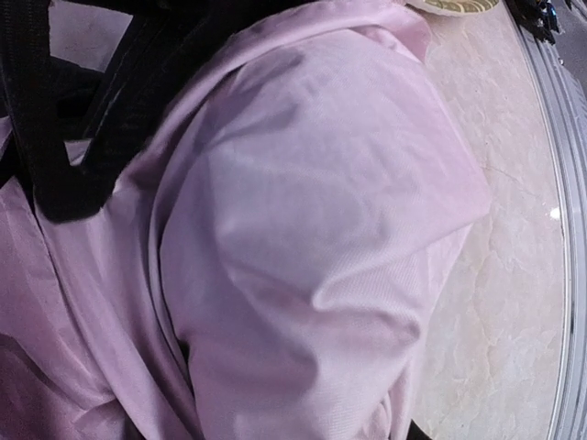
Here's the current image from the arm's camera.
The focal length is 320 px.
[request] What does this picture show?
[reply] It shows a large piece of creased pale pink fabric, with a black object resting over it at the upper left and a cream marbled surface to the right.
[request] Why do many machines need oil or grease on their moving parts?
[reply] Lubrication reduces friction, which limits wear and heat.
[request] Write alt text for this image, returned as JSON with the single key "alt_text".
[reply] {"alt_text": "Close view of rumpled light pink cloth beside a pale marbled surface, with a black object at the top left"}
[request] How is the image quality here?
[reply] The picture is somewhat soft and grainy, but the main shapes are easy to make out.
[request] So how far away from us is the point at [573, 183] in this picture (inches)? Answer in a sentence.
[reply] The point at [573, 183] appears at a camera distance of 7.6 inches.
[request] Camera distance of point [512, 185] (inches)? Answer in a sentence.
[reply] Relative to the camera, point [512, 185] sits at a depth of 6.4 inches.
